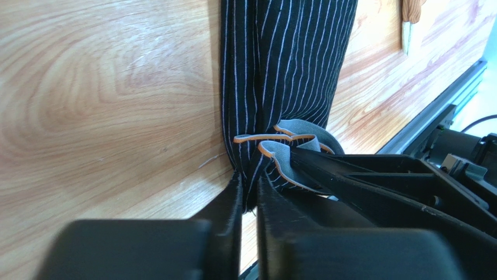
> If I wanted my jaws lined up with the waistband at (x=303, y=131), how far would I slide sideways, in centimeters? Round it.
Right 3 cm
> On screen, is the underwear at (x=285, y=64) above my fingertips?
Yep
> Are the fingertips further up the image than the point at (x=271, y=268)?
Yep
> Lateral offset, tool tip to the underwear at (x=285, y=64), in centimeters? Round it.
Right 2 cm
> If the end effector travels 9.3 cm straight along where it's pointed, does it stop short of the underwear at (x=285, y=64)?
Nope
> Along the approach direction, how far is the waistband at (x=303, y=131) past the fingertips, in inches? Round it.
~1 in
